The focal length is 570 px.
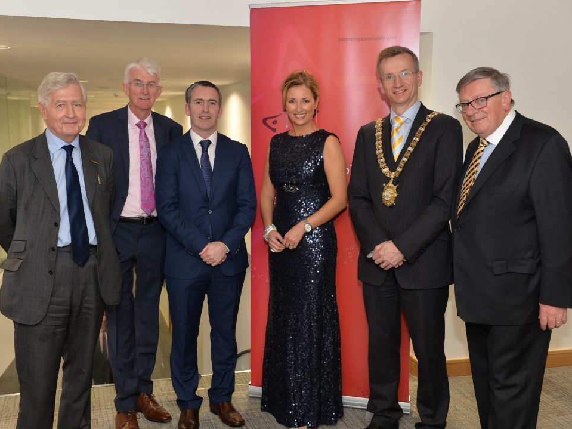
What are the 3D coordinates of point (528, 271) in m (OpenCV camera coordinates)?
(1.01, 0.24, 2.38)

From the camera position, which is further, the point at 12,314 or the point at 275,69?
the point at 275,69

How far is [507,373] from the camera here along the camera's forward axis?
96.3 inches

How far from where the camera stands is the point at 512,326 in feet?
7.96

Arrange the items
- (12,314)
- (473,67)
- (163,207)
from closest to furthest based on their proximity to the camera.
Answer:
(12,314) → (163,207) → (473,67)

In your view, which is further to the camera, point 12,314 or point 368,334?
point 368,334

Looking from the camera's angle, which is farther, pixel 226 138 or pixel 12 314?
pixel 226 138

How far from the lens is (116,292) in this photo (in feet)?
8.70

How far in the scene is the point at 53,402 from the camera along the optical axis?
2598 millimetres

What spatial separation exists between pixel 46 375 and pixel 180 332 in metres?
0.79

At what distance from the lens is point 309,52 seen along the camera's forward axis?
3360mm

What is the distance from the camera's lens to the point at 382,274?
298cm

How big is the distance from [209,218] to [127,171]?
0.52 metres

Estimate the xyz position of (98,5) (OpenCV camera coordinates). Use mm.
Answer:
(-1231, -1372, 3715)

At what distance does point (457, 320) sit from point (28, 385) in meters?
2.87

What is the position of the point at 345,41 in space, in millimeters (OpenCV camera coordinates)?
(346, -1014, 3325)

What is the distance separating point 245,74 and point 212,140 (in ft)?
20.1

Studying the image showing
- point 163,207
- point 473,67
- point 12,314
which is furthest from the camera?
point 473,67

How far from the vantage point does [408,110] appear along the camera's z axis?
2.96 meters

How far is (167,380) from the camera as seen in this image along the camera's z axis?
394 cm

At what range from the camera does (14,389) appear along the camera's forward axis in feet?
14.1

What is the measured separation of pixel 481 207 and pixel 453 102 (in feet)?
5.63

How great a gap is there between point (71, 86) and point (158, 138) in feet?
2.68
